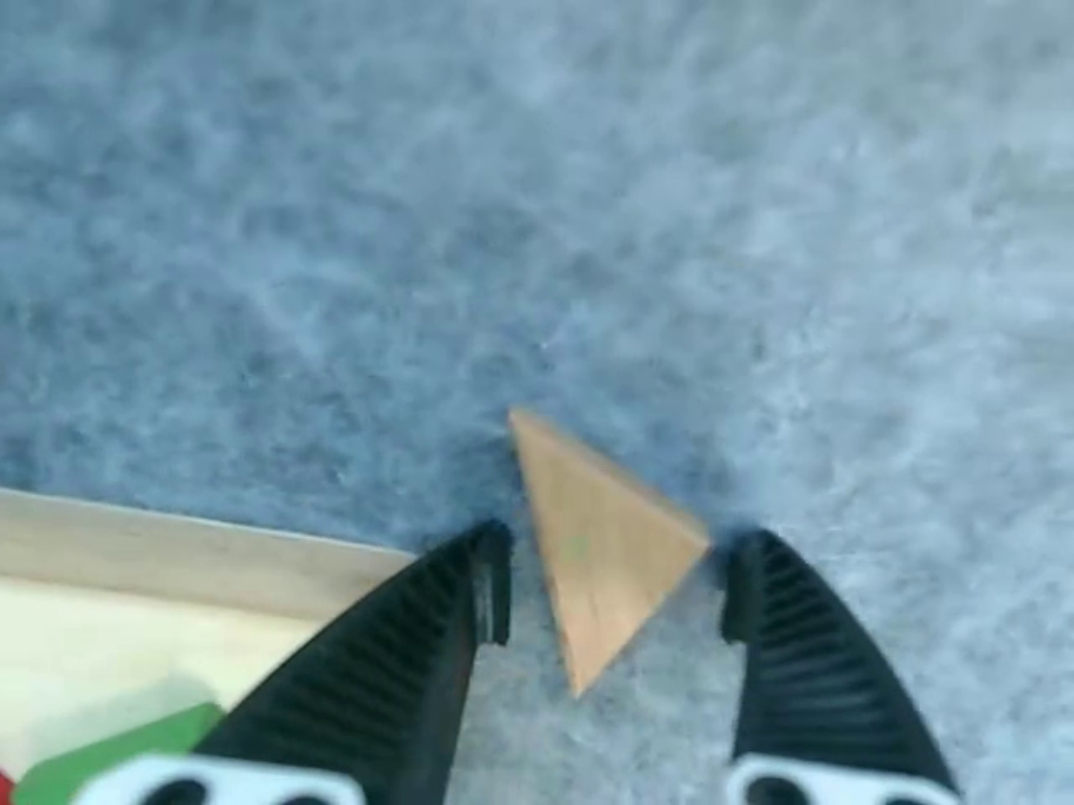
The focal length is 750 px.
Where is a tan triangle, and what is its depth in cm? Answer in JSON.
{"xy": [616, 544], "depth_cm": 10.9}
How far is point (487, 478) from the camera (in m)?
0.114
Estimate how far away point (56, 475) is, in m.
0.116
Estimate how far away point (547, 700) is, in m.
0.127
